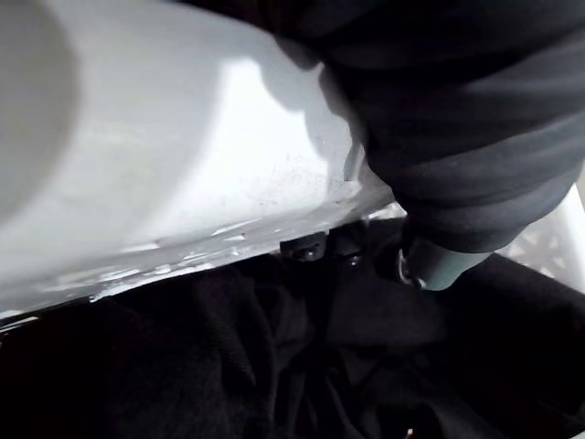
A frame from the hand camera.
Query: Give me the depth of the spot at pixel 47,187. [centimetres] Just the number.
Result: 4.2
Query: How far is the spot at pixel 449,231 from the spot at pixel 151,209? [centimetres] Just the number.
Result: 6.9
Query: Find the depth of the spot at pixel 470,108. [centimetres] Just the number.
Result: 5.0
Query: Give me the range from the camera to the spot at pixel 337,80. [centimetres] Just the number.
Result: 6.0
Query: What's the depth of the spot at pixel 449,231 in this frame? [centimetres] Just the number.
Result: 7.0
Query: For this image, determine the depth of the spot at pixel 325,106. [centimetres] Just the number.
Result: 6.1
